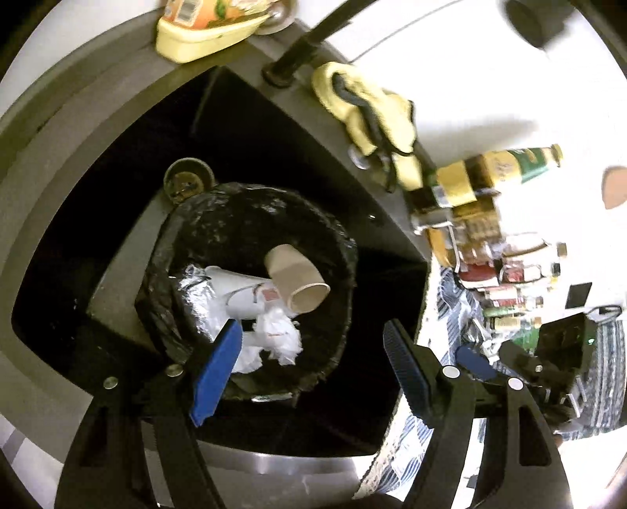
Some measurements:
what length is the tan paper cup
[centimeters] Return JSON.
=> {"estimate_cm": 10.5}
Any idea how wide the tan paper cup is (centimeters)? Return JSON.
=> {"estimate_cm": 6.1}
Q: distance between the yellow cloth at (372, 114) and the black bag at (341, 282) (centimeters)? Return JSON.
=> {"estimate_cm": 22.7}
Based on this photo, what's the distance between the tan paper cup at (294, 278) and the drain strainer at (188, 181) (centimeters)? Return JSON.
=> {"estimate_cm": 22.0}
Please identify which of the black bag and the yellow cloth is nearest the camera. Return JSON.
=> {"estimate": "yellow cloth"}
